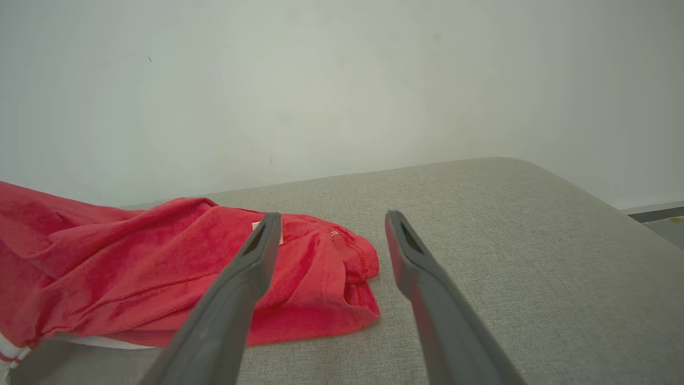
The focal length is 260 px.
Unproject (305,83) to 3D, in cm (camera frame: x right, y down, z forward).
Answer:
(-7.6, -26.3, 53.1)

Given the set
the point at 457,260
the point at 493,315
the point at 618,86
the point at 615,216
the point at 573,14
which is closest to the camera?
the point at 493,315

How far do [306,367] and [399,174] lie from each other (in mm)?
324

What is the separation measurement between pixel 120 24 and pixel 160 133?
20.9 cm

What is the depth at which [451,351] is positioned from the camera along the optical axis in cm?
6.2

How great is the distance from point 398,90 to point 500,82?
0.689 feet

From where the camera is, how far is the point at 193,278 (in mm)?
229

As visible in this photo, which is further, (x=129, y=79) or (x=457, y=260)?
(x=129, y=79)

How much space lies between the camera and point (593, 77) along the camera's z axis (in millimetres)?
523

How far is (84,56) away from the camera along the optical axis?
0.500m

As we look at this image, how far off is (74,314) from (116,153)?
544 mm

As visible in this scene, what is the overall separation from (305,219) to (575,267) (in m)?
0.258

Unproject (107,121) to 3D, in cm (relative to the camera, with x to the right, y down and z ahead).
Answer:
(-51.9, -20.0, 55.8)

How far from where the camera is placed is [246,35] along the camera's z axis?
49.1 centimetres

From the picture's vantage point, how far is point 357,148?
59.2cm

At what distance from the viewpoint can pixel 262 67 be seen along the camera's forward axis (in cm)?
51.6

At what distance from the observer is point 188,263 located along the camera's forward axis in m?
0.236

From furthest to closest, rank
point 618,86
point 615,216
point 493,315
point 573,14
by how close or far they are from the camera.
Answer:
point 618,86 → point 573,14 → point 615,216 → point 493,315

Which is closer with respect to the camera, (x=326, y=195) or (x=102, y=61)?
(x=326, y=195)

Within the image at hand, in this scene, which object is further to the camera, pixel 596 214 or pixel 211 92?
pixel 211 92

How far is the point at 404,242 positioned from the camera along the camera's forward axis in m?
0.097

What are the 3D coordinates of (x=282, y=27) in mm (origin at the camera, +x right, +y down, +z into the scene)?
(-114, -349, 487)

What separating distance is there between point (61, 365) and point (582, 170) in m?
0.938
